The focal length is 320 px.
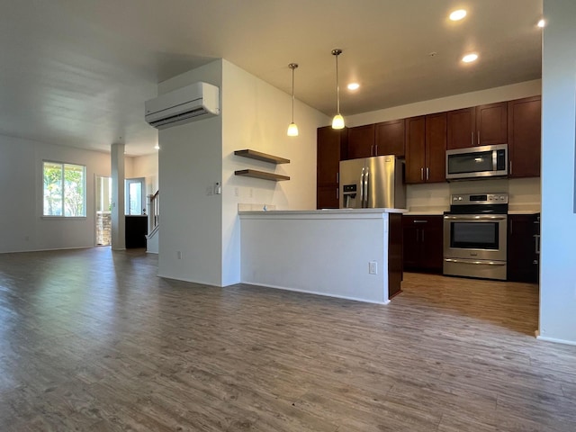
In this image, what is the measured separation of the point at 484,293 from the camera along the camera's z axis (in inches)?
143

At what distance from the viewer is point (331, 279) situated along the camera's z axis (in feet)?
11.7

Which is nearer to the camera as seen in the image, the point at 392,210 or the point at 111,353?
the point at 111,353

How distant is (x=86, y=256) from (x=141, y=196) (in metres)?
3.76

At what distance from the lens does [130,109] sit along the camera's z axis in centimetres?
585

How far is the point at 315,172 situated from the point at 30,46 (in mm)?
4244

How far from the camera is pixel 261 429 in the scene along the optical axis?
4.33 ft

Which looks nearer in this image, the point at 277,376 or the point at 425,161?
the point at 277,376

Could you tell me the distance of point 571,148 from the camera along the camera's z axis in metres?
2.18

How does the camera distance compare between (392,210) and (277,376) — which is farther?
(392,210)

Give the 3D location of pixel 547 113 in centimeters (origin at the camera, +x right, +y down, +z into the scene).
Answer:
(183, -72, 226)

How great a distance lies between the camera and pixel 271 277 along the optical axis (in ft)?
13.3

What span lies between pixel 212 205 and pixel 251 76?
1.87 m

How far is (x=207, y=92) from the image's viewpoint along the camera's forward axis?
3.81 meters

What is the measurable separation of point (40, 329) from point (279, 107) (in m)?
3.96

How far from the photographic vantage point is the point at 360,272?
11.1ft

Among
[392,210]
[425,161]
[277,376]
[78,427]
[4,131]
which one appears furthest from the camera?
[4,131]

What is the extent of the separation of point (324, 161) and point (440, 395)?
465cm

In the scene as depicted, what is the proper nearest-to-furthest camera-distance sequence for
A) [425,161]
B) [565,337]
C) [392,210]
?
[565,337]
[392,210]
[425,161]

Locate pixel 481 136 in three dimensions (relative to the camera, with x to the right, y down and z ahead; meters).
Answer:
(2.80, -1.16, 4.66)

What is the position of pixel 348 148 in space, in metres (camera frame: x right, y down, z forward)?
(1.10, -1.23, 5.80)

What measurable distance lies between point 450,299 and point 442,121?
2.89 m

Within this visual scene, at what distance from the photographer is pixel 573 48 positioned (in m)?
2.19
